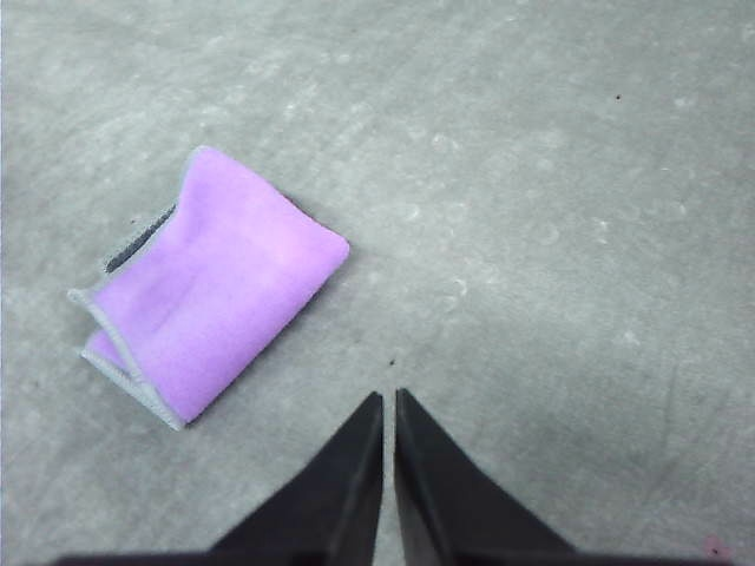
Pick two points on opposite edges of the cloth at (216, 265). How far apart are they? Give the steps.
True size ≈ 13.9 cm
Opposite edges: (114, 381), (280, 193)
Apparent size = √((280 − 114)² + (381 − 193)²) = 251 px
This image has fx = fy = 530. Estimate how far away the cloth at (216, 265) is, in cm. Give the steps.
Depth = focal length × true size / apparent size = 530 × 13.9 / 251 = 29.4 cm
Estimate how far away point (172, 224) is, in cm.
33.6
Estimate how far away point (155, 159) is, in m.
0.400
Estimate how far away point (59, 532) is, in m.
0.257
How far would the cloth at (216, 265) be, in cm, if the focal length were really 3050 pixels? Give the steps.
Depth = focal length × true size / apparent size = 3050 × 13.9 / 251 = 168.9 cm
